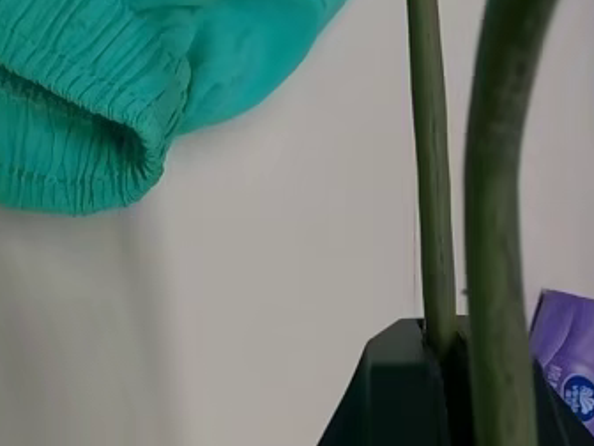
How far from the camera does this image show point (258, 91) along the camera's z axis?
189 mm

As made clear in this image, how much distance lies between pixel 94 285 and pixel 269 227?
0.064 metres

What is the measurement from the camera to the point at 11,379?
6.44 inches

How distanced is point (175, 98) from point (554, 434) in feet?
0.369

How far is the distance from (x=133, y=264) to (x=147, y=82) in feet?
0.185

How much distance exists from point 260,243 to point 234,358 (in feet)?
0.121

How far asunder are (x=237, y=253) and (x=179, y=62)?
0.237ft

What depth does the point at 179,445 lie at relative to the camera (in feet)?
0.669

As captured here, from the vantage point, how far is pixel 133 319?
188 mm

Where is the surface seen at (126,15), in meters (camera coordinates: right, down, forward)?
(-0.034, -0.042, 0.149)

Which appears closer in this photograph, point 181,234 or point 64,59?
point 64,59

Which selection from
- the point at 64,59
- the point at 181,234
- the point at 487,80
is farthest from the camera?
the point at 181,234

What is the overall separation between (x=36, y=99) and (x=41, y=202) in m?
0.021

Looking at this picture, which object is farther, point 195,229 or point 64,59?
point 195,229

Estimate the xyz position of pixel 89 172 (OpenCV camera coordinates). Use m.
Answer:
(-0.044, -0.010, 0.155)

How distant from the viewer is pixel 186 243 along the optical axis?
0.653 feet

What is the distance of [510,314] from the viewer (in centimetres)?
6.4

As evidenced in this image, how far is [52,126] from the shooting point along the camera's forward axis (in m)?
0.154

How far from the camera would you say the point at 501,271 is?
63 mm

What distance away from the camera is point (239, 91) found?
18.3 centimetres

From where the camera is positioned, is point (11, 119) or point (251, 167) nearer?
point (11, 119)

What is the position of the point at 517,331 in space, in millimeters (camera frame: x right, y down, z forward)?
(21, 10, 64)

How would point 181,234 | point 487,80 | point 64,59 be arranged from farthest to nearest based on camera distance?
point 181,234, point 64,59, point 487,80
